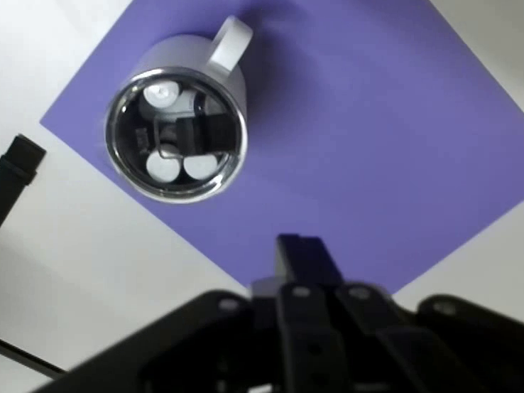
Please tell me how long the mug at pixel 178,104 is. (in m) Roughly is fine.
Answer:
0.11 m
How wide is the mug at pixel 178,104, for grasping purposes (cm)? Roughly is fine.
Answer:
8 cm
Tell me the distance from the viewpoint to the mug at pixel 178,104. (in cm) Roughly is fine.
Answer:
31 cm
